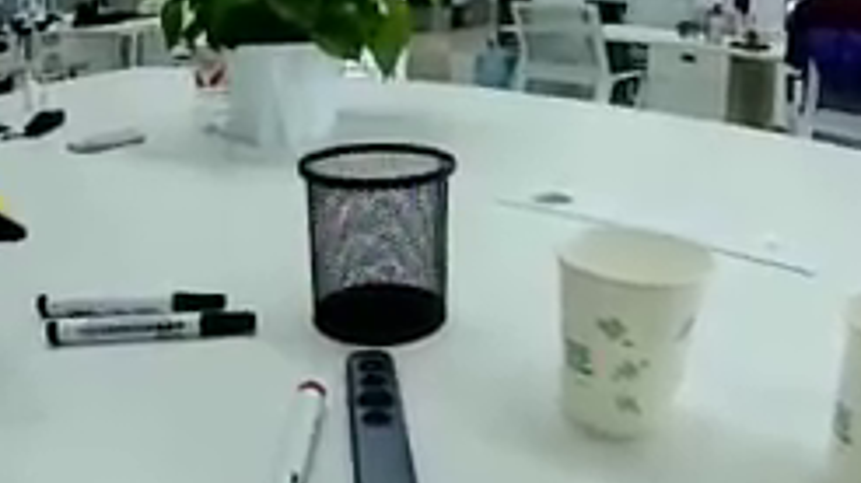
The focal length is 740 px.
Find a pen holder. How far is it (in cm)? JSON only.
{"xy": [372, 194], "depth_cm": 38.5}
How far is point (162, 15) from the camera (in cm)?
88.5
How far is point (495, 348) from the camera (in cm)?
41.7
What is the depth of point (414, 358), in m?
0.407
